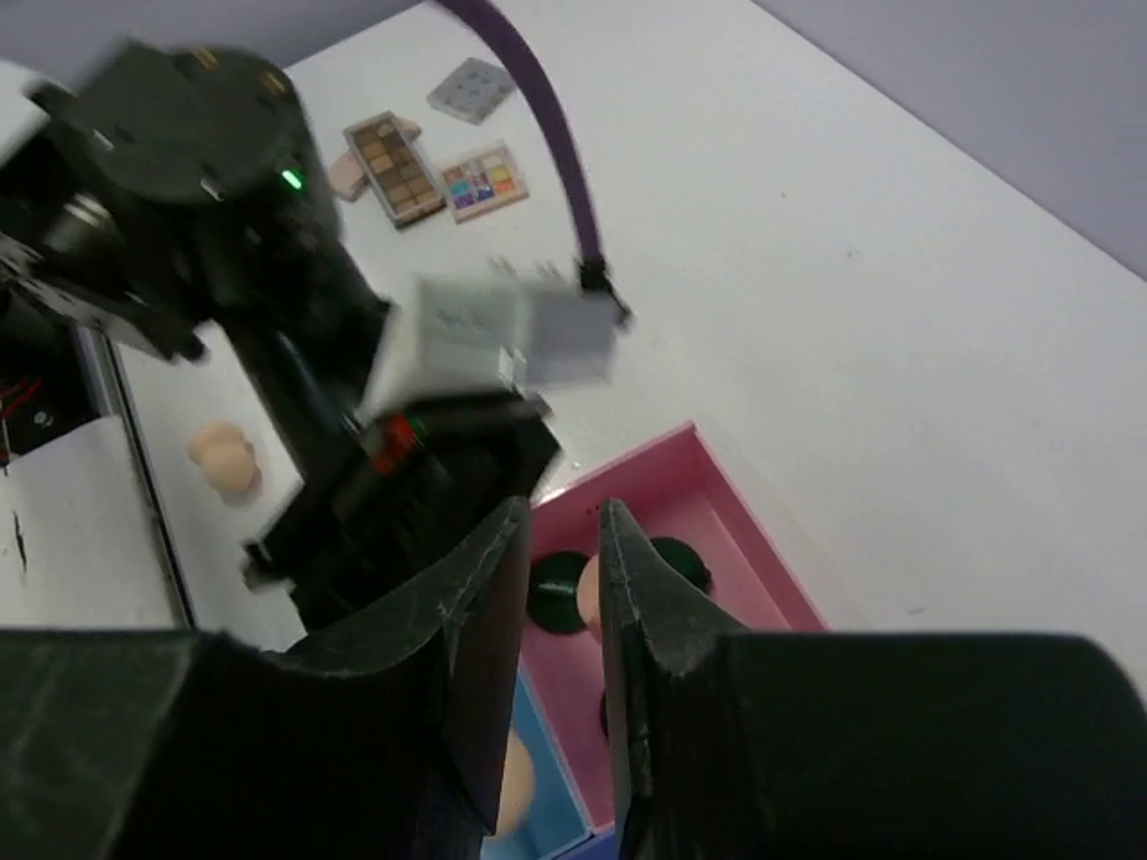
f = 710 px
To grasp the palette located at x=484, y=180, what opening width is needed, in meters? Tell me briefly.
The width of the palette located at x=484, y=180 is 0.067 m.
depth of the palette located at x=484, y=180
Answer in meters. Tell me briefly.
The palette located at x=484, y=180 is at a depth of 0.640 m.
